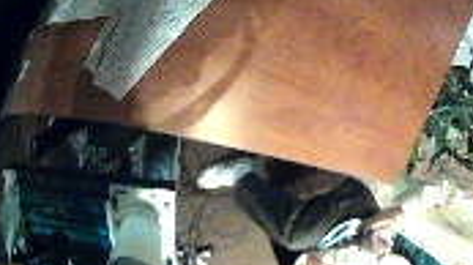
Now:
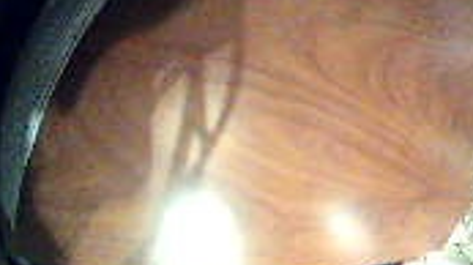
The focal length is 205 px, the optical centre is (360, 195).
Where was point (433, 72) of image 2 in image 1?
[327, 38]
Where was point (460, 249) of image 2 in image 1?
[440, 212]
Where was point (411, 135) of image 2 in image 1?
[317, 72]
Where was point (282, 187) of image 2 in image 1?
[245, 92]
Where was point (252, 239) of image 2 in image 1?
[231, 116]
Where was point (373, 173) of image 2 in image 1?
[294, 92]
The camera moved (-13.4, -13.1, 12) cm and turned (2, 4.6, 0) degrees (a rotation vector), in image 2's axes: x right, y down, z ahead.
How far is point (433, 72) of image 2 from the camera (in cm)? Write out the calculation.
Match in image 1: (327, 38)
Lens distortion: too large to triangulate
Depth: about 15.1 cm
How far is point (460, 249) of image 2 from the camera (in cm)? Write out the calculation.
Match in image 1: (440, 212)
Lens distortion: too large to triangulate
Depth: about 77.5 cm
